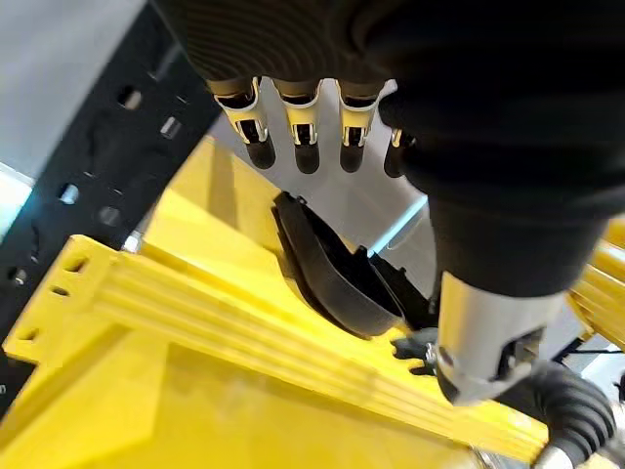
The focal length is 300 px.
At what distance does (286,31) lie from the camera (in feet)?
0.20

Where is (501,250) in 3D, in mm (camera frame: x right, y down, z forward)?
(39, 0, 65)

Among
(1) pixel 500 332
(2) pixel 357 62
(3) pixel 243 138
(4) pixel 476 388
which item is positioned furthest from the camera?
(3) pixel 243 138

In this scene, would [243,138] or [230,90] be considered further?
[243,138]

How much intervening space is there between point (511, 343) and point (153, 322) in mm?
182

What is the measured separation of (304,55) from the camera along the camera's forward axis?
6.6cm

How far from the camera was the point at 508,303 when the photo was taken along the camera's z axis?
7.7cm

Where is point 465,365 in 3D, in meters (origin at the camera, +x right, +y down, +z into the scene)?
(0.053, 0.041, 0.111)

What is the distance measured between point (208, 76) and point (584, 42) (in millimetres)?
80

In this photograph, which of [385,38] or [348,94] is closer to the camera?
[385,38]

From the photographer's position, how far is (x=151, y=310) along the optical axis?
17.9 centimetres

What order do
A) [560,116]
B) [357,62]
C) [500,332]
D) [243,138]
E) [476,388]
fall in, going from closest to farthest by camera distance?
[560,116], [357,62], [500,332], [476,388], [243,138]

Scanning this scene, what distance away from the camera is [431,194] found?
0.07 meters

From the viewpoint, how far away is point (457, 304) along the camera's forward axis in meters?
0.09

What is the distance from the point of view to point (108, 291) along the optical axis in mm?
167

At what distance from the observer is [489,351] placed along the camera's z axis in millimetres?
98

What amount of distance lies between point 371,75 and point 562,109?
4.0cm

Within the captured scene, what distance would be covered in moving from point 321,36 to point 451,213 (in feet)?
0.14

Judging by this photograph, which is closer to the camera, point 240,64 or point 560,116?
point 560,116

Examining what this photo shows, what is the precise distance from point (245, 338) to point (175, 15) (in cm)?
18.4

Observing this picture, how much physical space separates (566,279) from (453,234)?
1.05 inches

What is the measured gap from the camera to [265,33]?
0.06 m

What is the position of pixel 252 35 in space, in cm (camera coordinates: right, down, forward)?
(-1.4, -4.6, 6.5)
